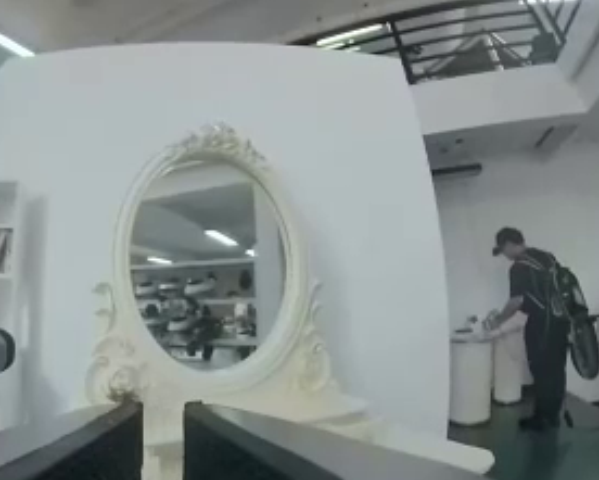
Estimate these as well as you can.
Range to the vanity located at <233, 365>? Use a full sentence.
The vanity located at <233, 365> has a depth from the camera of 83.2 centimetres.
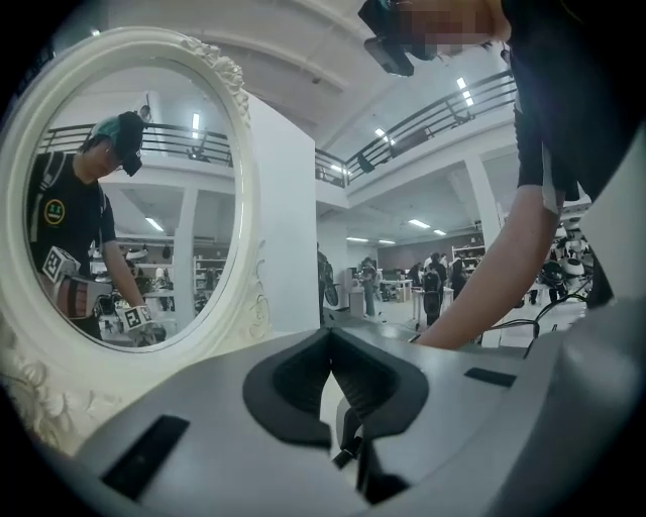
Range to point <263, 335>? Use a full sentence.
Point <263, 335> has a depth from the camera of 43.6 centimetres.
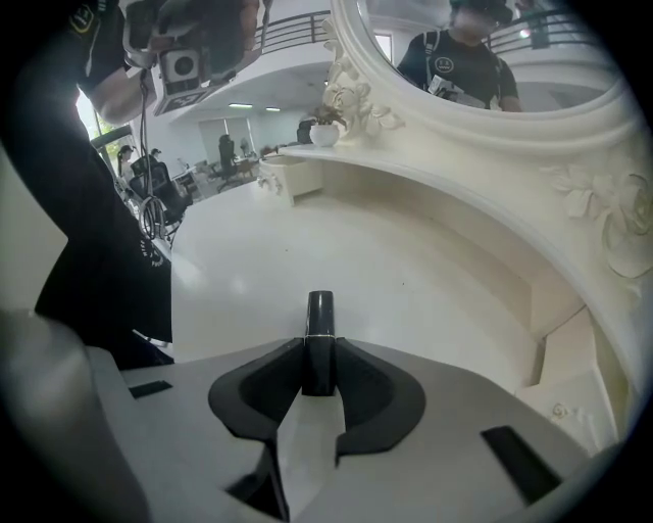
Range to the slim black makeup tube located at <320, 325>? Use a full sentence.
The slim black makeup tube located at <320, 325> has a depth from the camera of 11.1 centimetres.
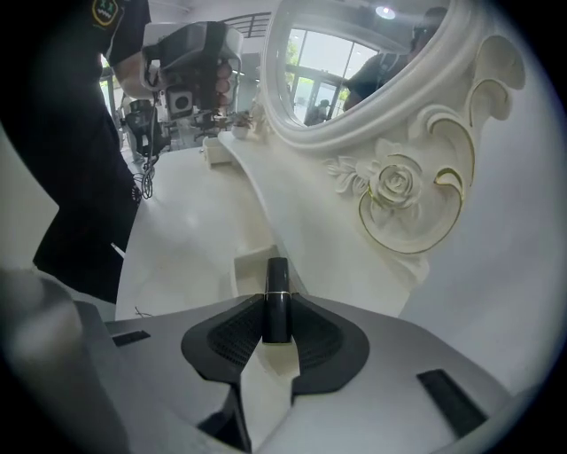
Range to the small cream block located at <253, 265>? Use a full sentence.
The small cream block located at <253, 265> has a depth from the camera of 18.1 centimetres.
